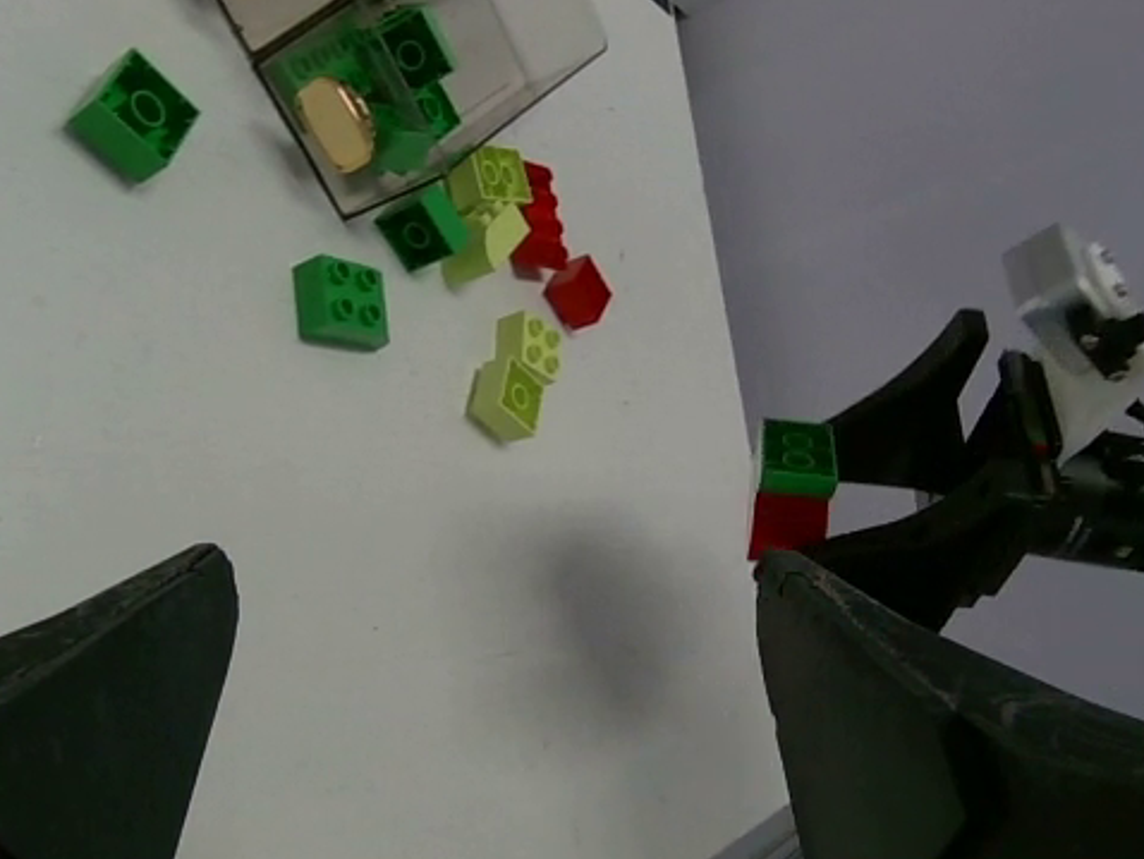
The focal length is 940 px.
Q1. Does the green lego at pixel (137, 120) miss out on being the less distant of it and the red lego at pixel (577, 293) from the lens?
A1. No

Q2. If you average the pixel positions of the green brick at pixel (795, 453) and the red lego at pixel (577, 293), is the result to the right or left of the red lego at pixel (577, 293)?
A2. Right

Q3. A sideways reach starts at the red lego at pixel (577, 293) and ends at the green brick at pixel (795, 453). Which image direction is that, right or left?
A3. Right

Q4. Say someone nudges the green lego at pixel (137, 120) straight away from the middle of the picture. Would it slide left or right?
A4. Left

